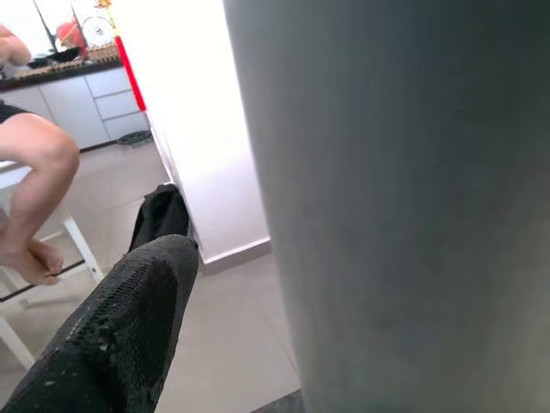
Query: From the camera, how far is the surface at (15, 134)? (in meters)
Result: 0.967 m.
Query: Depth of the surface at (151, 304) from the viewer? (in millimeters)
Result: 71 mm.
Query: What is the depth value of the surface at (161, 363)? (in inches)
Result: 2.7 in.
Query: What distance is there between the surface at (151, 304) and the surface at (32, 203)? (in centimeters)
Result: 114.6 cm.
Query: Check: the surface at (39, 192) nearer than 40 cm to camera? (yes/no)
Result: No.
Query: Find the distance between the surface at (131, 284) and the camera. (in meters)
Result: 0.069 m.
